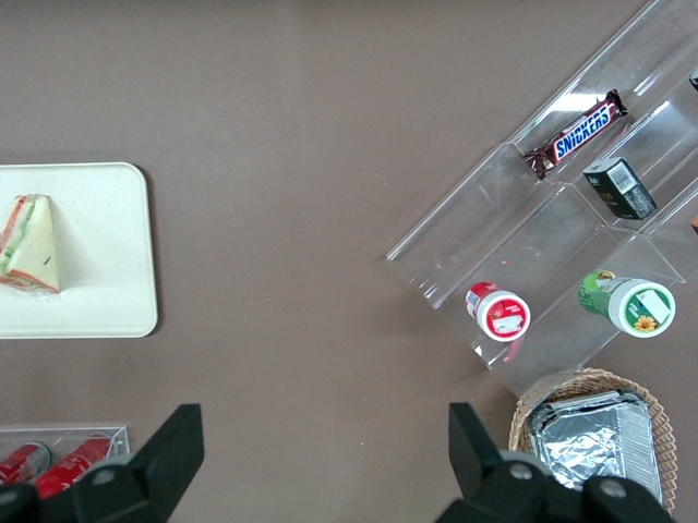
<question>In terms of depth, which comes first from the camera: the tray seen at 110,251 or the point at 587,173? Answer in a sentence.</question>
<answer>In this photo, of the tray seen at 110,251 and the point at 587,173, the one closer to the camera is the point at 587,173.</answer>
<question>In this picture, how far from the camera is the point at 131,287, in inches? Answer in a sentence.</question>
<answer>Measured from the camera, the point at 131,287 is 24.6 in away.</answer>
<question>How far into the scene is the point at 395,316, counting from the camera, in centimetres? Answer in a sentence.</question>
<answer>Seen from the camera, the point at 395,316 lies at a depth of 62.2 cm.</answer>
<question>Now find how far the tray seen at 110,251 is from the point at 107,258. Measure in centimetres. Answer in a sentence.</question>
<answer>Measured in 3D, the distance from the point at 107,258 to the tray seen at 110,251 is 1.2 cm.</answer>
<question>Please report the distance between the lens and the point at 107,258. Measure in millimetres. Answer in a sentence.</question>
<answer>Relative to the camera, the point at 107,258 sits at a depth of 622 mm.</answer>
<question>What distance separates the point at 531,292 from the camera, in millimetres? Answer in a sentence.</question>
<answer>Looking through the camera, the point at 531,292 is about 609 mm away.</answer>
